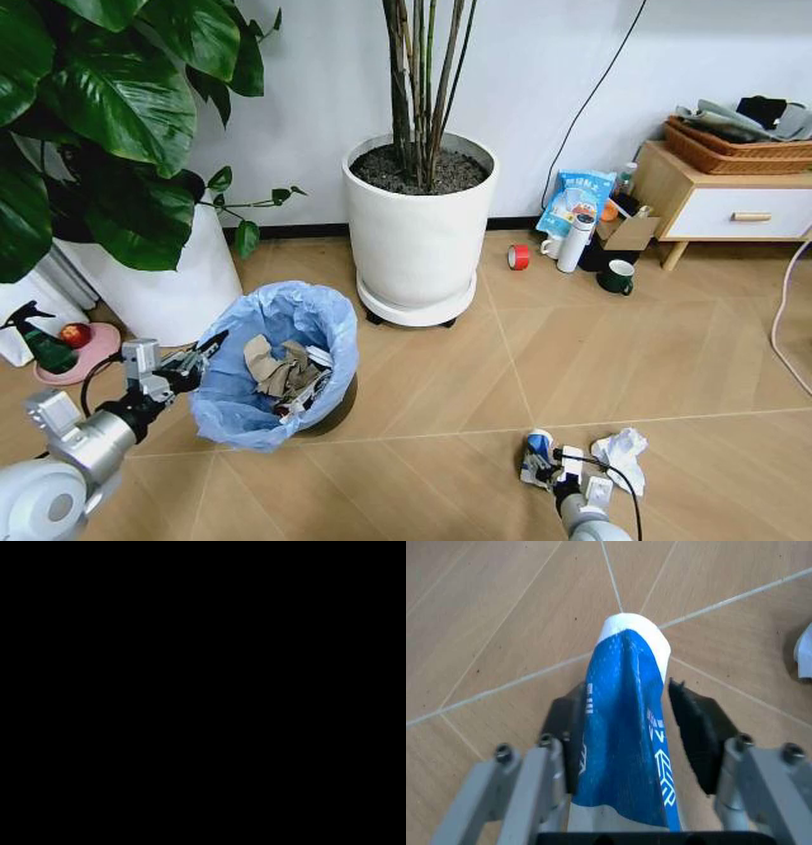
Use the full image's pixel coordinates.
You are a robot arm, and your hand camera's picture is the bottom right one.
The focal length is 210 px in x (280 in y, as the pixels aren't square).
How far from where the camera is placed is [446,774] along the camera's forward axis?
0.19 meters

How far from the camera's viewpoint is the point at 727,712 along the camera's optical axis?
166 millimetres

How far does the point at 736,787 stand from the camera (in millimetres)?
85

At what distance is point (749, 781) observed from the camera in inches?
3.03

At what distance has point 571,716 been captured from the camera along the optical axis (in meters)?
0.10

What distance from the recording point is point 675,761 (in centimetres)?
16.0

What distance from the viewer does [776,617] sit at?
0.617 ft

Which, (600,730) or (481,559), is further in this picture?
(481,559)

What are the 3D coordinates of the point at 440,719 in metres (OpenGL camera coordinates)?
(-0.171, -0.019, -0.208)

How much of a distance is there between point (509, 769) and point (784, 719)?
0.632ft

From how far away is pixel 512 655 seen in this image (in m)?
0.22

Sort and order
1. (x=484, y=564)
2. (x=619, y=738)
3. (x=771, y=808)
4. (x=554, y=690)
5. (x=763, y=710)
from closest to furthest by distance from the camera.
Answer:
(x=771, y=808) < (x=619, y=738) < (x=763, y=710) < (x=554, y=690) < (x=484, y=564)

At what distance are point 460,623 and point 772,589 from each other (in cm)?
35.0

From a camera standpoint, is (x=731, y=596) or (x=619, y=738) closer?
(x=619, y=738)

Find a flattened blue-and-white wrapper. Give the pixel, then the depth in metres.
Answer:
[625, 731], 0.122 metres

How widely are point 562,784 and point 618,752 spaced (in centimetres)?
4.0

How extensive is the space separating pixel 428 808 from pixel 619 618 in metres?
0.20

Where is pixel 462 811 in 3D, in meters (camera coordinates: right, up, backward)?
(-0.048, -0.029, -0.067)
